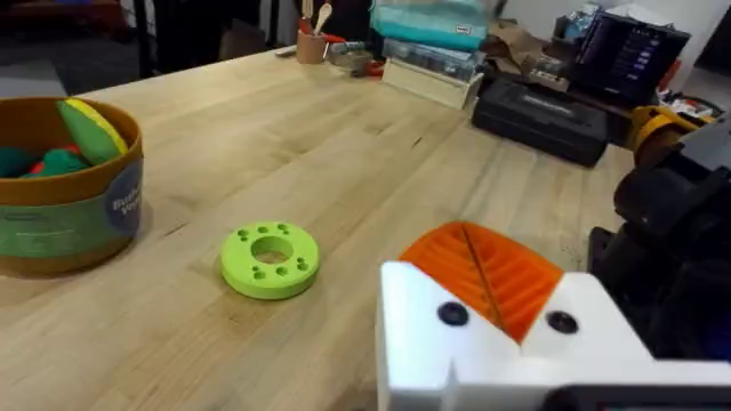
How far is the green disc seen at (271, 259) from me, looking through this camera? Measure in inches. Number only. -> 14.6
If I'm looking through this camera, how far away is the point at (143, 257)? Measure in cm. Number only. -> 35.1
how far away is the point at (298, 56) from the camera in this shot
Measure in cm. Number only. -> 80.9
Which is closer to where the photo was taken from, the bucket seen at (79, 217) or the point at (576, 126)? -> bucket seen at (79, 217)
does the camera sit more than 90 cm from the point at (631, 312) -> No.
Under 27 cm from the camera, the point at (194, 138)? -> No.
